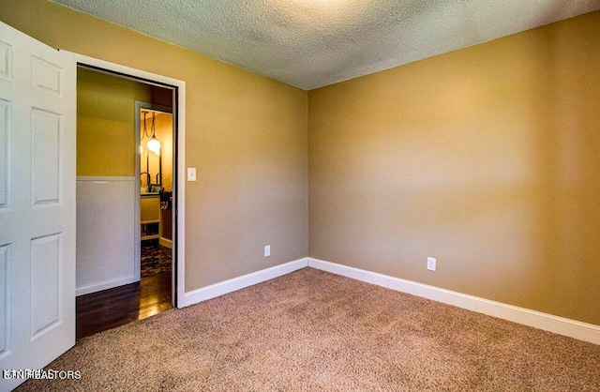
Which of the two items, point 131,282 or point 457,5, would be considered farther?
point 131,282

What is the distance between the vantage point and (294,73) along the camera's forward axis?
336 centimetres

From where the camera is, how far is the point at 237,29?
237cm

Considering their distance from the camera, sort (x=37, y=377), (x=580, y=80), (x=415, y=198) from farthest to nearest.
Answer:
(x=415, y=198) → (x=580, y=80) → (x=37, y=377)

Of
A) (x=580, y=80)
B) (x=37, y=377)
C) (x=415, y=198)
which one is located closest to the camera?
(x=37, y=377)

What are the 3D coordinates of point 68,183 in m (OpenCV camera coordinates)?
(-1.58, -0.09, 1.99)

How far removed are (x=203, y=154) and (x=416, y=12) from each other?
217cm

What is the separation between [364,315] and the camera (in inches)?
102

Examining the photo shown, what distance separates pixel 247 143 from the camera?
3309 millimetres

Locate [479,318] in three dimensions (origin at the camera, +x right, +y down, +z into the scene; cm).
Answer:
(155, 106, 253)

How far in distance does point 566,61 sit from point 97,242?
458cm

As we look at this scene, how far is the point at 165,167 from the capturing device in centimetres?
632

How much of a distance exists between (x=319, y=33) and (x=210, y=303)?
2628 millimetres

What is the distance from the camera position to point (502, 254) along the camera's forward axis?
255cm

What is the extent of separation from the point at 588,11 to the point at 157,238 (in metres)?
6.30

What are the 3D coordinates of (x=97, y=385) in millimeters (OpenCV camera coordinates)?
(-1158, 1083, 1667)

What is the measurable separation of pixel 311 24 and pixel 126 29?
1.50 metres

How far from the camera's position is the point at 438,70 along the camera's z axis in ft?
9.39

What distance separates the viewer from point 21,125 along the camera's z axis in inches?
66.1

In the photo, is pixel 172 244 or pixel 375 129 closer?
pixel 172 244

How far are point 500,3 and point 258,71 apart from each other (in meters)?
2.27

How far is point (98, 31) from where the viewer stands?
2.22 m
